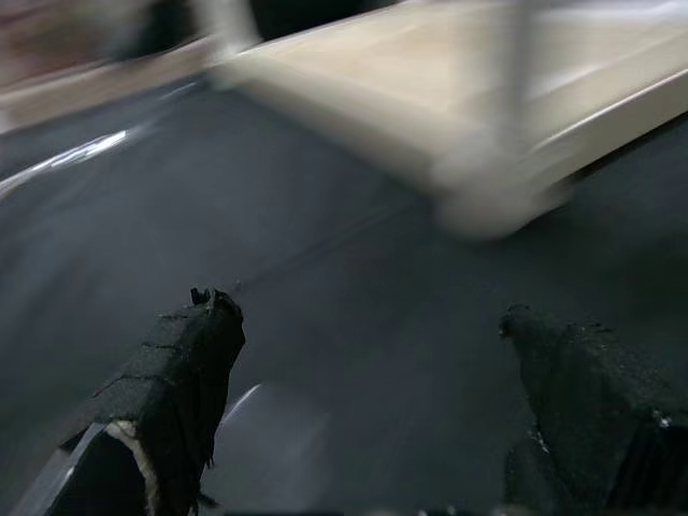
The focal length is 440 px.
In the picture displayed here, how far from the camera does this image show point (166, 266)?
238 millimetres

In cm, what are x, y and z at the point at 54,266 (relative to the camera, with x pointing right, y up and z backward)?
(-17.1, -0.6, -25.6)

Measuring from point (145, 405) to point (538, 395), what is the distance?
7.4 centimetres

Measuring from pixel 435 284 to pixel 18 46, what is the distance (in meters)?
0.995

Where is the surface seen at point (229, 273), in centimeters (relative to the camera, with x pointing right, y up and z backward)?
(-6.0, -0.9, -22.4)

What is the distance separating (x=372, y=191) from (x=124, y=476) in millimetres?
211

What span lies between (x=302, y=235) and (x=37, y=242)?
178 mm

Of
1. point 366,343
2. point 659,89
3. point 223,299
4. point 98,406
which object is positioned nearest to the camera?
point 98,406

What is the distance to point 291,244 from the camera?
0.768 ft

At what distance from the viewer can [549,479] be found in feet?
0.290

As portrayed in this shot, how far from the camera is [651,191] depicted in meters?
0.211

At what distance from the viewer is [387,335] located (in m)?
0.178

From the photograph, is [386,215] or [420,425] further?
[386,215]

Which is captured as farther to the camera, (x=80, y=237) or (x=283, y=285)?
(x=80, y=237)

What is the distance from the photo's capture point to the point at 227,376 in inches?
3.72

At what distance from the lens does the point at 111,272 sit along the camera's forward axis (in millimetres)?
242

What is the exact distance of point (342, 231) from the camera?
0.772ft

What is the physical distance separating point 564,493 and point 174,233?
0.236 metres

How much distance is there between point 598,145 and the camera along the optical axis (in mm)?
232

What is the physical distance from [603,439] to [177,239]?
236mm

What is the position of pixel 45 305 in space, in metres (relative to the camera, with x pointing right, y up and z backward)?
(-0.158, -0.026, -0.230)

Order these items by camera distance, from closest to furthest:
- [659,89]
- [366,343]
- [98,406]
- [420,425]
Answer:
[98,406]
[420,425]
[366,343]
[659,89]
